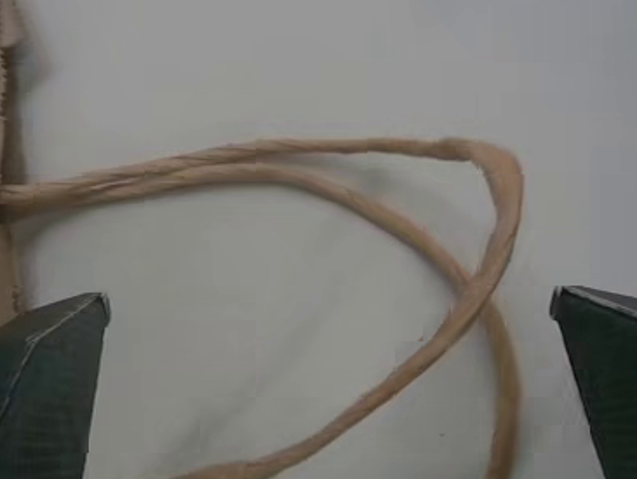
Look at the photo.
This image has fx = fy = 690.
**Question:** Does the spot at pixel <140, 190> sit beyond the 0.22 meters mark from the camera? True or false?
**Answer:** False

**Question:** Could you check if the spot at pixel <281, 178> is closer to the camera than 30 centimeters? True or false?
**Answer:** True

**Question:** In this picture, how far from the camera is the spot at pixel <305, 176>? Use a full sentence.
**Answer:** The estimated depth of the spot at pixel <305, 176> from the camera is 13.9 centimeters.

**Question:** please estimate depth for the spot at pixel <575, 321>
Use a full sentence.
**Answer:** From the lens, the spot at pixel <575, 321> is about 9.8 centimeters away.

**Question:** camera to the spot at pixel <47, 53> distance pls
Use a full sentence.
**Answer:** Seen from the camera, the spot at pixel <47, 53> lies at a depth of 16.9 centimeters.

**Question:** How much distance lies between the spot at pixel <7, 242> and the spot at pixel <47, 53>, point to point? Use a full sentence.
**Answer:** The straight-line distance between the spot at pixel <7, 242> and the spot at pixel <47, 53> is 5.9 centimeters.

